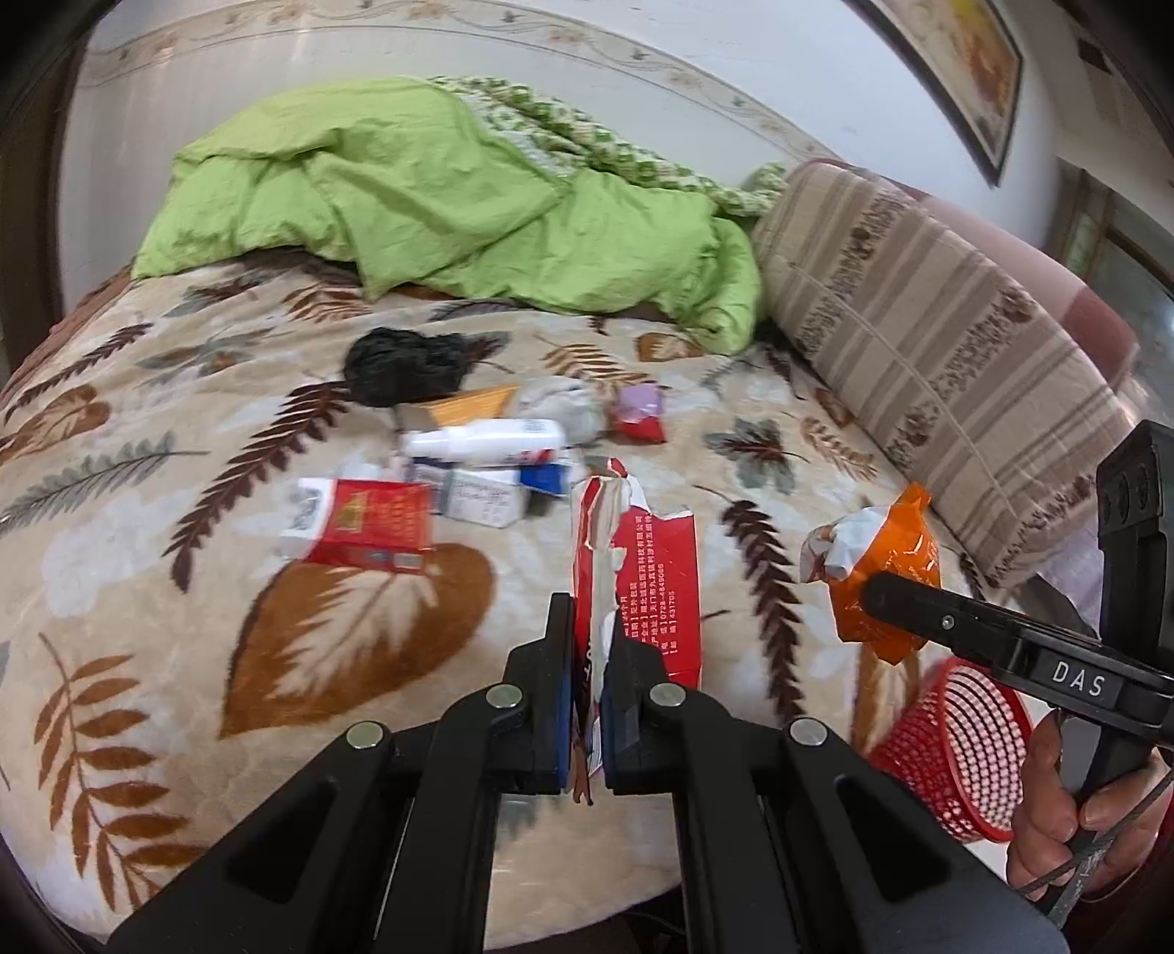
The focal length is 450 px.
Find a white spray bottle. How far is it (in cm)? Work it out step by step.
Location: (485, 442)
Endpoints: (402, 446), (565, 441)
Apparent span = sqrt((565 - 402)**2 + (446 - 441)**2) = 163 px
Real span ~ 10.3 cm
Depth = focal length * real span / apparent span = 450 * 10.3 / 163 = 28.4 cm
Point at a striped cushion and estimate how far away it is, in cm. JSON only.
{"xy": [940, 346], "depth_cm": 47.8}
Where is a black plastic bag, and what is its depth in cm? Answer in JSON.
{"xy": [404, 364], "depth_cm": 26.7}
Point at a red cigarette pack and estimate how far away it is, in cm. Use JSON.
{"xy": [360, 525], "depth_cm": 22.8}
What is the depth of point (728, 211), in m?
0.763
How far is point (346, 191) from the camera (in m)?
0.420
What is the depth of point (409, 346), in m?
0.278
